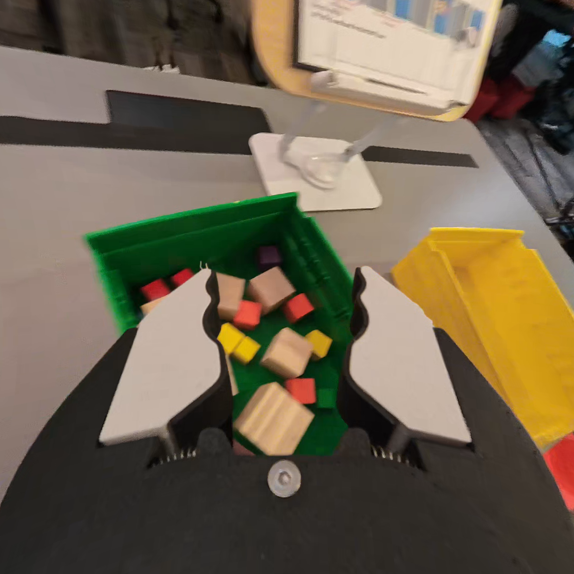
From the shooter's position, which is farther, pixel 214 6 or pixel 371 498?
pixel 214 6

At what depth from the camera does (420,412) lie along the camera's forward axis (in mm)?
64

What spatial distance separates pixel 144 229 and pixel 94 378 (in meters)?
0.195

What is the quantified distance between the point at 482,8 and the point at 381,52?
0.569ft

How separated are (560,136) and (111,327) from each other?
474.9cm

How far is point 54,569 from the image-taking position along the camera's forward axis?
39 millimetres

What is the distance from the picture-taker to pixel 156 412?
6.3 cm

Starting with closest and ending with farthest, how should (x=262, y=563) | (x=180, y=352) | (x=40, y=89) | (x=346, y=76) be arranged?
(x=262, y=563)
(x=180, y=352)
(x=346, y=76)
(x=40, y=89)

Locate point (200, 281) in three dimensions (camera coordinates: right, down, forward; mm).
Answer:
(-36, -2, 113)

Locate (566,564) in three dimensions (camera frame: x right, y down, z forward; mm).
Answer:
(44, 44, 42)

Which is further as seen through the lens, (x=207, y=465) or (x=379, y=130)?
(x=379, y=130)

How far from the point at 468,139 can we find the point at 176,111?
773 millimetres

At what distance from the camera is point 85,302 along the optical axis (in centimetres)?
28.3

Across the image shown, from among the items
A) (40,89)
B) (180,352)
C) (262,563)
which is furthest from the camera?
(40,89)

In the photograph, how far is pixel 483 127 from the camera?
2.685 m

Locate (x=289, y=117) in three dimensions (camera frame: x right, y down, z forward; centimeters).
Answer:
(0.4, -33.3, 53.4)

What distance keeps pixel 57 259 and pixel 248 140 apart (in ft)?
1.107

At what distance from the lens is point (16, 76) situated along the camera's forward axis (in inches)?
14.42

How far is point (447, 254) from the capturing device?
1.454 ft

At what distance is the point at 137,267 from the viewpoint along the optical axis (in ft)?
0.893

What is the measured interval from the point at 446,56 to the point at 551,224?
281.0 centimetres

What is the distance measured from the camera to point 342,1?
0.281 m

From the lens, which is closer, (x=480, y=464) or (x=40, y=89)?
(x=480, y=464)
